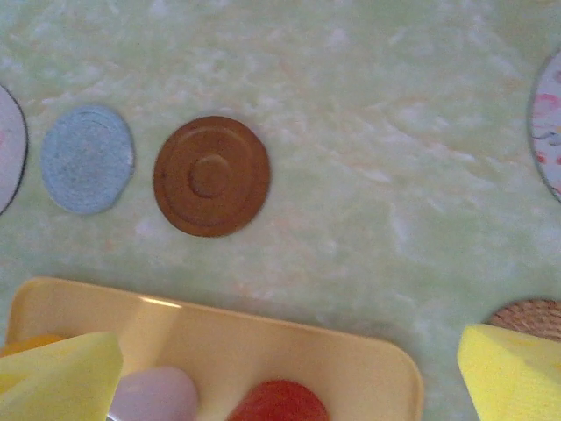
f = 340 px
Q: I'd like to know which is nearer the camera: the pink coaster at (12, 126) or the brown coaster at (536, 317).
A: the brown coaster
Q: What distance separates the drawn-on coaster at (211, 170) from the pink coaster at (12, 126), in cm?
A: 23.3 cm
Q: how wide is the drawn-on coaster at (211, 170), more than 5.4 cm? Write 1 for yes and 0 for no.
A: 1
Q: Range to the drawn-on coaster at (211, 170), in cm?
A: 30.8 cm
